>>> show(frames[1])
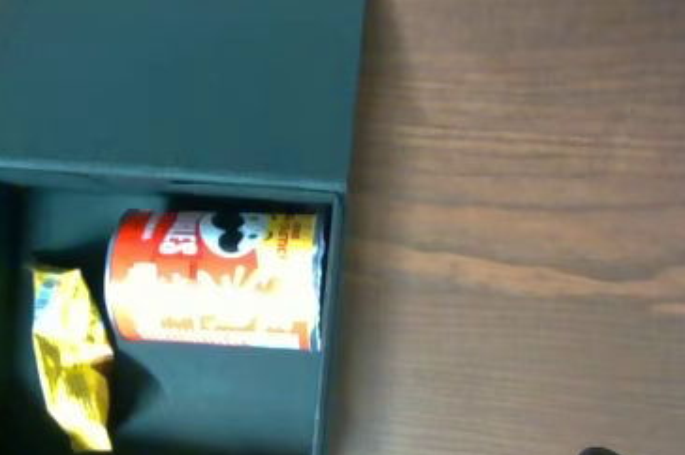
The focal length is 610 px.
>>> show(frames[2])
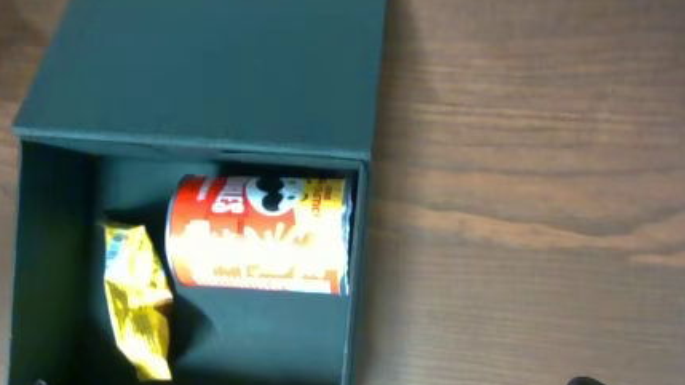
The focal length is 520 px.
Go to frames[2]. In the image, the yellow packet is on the left.
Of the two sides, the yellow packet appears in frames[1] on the left.
